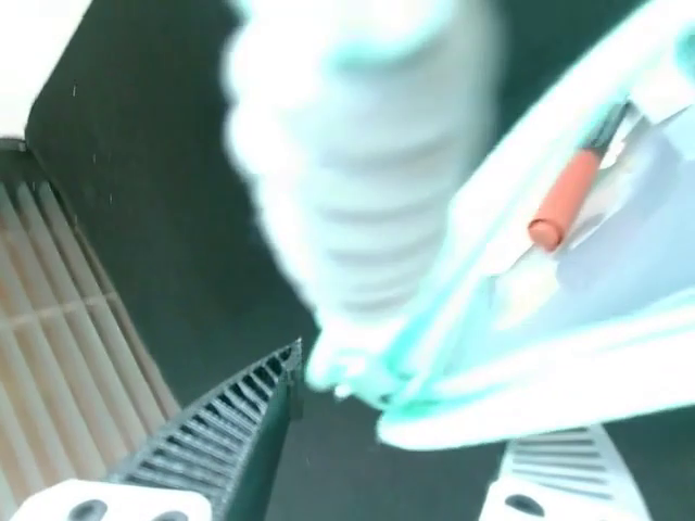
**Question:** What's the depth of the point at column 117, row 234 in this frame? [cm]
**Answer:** 51.6 centimetres

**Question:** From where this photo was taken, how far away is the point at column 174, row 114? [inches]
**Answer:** 16.6 inches

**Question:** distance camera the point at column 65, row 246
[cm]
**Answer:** 55.3 centimetres

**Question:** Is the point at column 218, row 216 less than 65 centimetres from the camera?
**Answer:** yes

